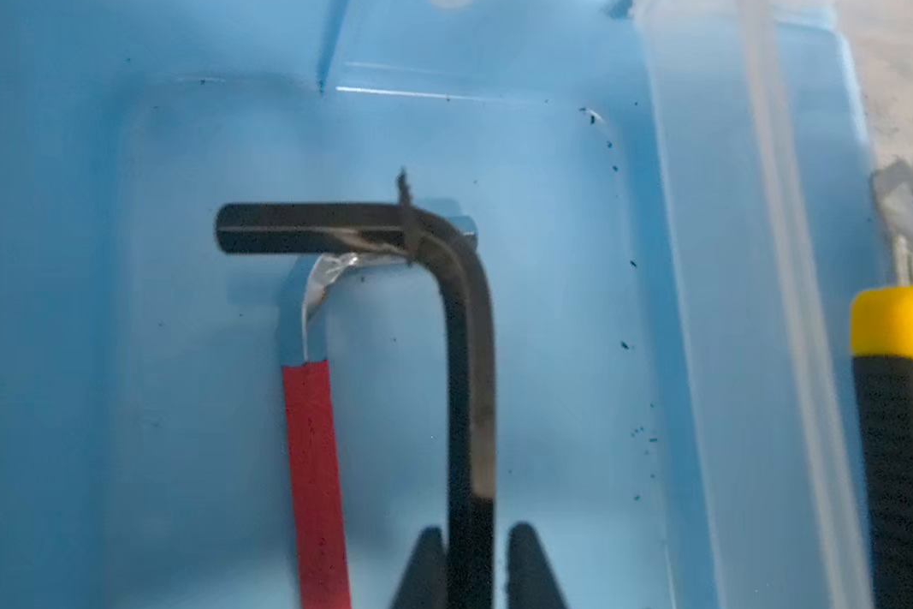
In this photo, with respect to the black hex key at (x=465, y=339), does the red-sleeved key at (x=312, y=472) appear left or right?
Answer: left
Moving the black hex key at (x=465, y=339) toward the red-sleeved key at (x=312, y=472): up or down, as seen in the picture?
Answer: down
